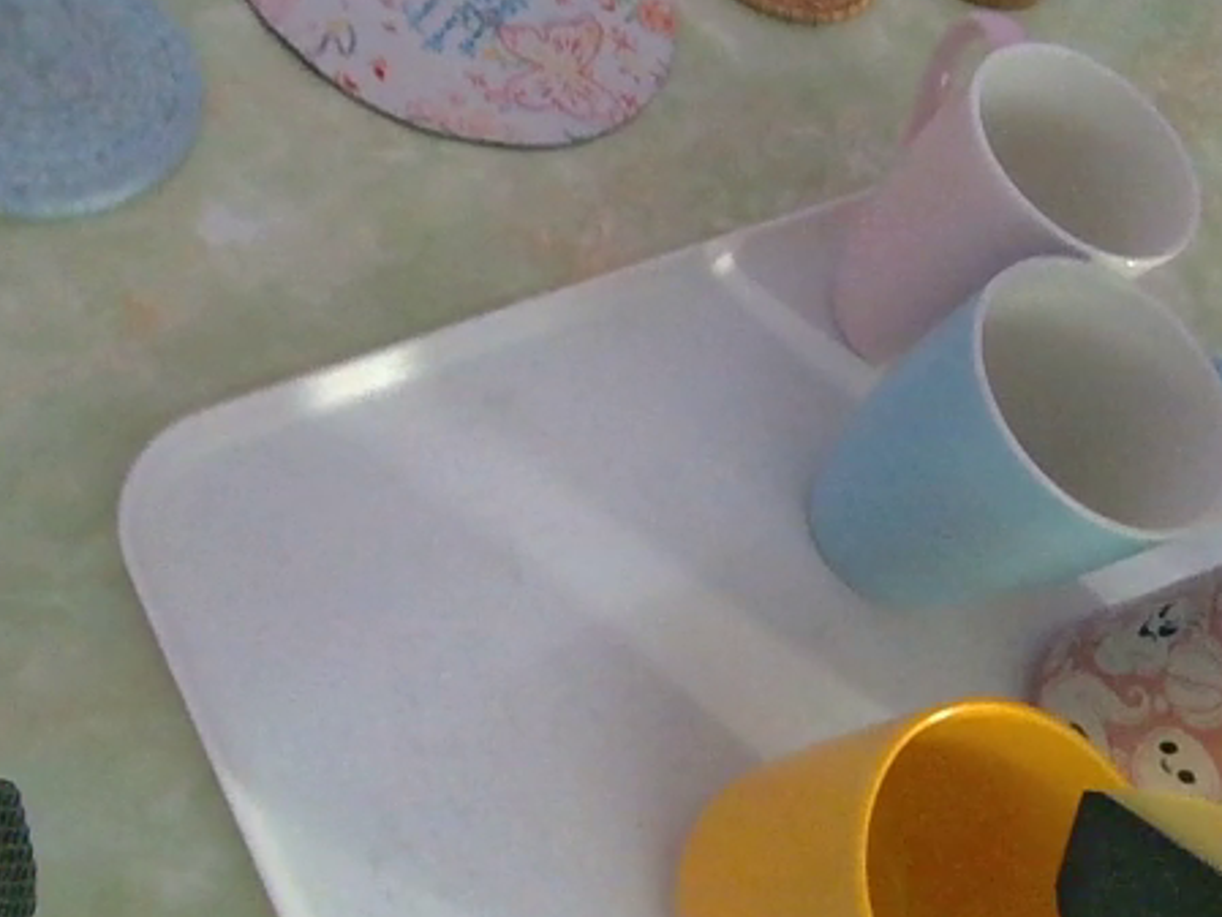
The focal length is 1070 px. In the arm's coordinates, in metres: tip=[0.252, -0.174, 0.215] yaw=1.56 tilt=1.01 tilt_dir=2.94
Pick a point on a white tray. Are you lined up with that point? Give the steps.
White tray: pixel (488, 591)
Where the gripper would land, going straight down: (309, 907)
Error right in the image ≈ 0.043 m
Error up in the image ≈ 0.087 m
Image right, in the arm's axes = (cos(yaw), sin(yaw)) = (cos(1.56), sin(1.56)) = (0.011, 1.000)
Image up, in the arm's axes = (-sin(yaw), cos(yaw)) = (-1.000, 0.011)
Move = error right × image right + error up × image up = 0.043 × (0.011, 1.000) + 0.087 × (-1.000, 0.011) = (-0.087, 0.044) m
Goal = tip + move = (0.252, -0.174) + (-0.087, 0.044) = (0.165, -0.130) m
Distance to move = √((-0.087)² + 0.044²) = 0.097 m
Lined up (within 0.02 m)? 0.097 ≥ 0.02, so no
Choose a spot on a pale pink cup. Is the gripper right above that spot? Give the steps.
Pale pink cup: pixel (1038, 156)
Where the gripper would land, going straight down: (309, 907)
Error right in the image ≈ 0.211 m
Error up in the image ≈ 0.238 m
Image right, in the arm's axes = (cos(yaw), sin(yaw)) = (cos(1.56), sin(1.56)) = (0.011, 1.000)
Image up, in the arm's axes = (-sin(yaw), cos(yaw)) = (-1.000, 0.011)
Move = error right × image right + error up × image up = 0.211 × (0.011, 1.000) + 0.238 × (-1.000, 0.011) = (-0.236, 0.214) m
Goal = tip + move = (0.252, -0.174) + (-0.236, 0.214) = (0.016, 0.040) m
Distance to move = √((-0.236)² + 0.214²) = 0.319 m
Lined up (within 0.02 m)? 0.319 ≥ 0.02, so no
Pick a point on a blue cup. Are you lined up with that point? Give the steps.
Blue cup: pixel (1051, 434)
Where the gripper would land, going straight down: (309, 907)
Error right in the image ≈ 0.209 m
Error up in the image ≈ 0.140 m
Image right, in the arm's axes = (cos(yaw), sin(yaw)) = (cos(1.56), sin(1.56)) = (0.011, 1.000)
Image up, in the arm's axes = (-sin(yaw), cos(yaw)) = (-1.000, 0.011)
Move = error right × image right + error up × image up = 0.209 × (0.011, 1.000) + 0.140 × (-1.000, 0.011) = (-0.138, 0.211) m
Goal = tip + move = (0.252, -0.174) + (-0.138, 0.211) = (0.114, 0.037) m
Distance to move = √((-0.138)² + 0.211²) = 0.252 m
Lined up (within 0.02 m)? 0.252 ≥ 0.02, so no
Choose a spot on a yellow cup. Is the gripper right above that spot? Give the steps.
Yellow cup: pixel (894, 874)
Where the gripper would land, going straight down: (309, 907)
Error right in the image ≈ 0.162 m
Error up in the image ≈ 0.014 m
Image right, in the arm's axes = (cos(yaw), sin(yaw)) = (cos(1.56), sin(1.56)) = (0.011, 1.000)
Image up, in the arm's axes = (-sin(yaw), cos(yaw)) = (-1.000, 0.011)
Move = error right × image right + error up × image up = 0.162 × (0.011, 1.000) + 0.014 × (-1.000, 0.011) = (-0.012, 0.162) m
Goal = tip + move = (0.252, -0.174) + (-0.012, 0.162) = (0.240, -0.012) m
Distance to move = √((-0.012)² + 0.162²) = 0.162 m
Lined up (within 0.02 m)? 0.162 ≥ 0.02, so no
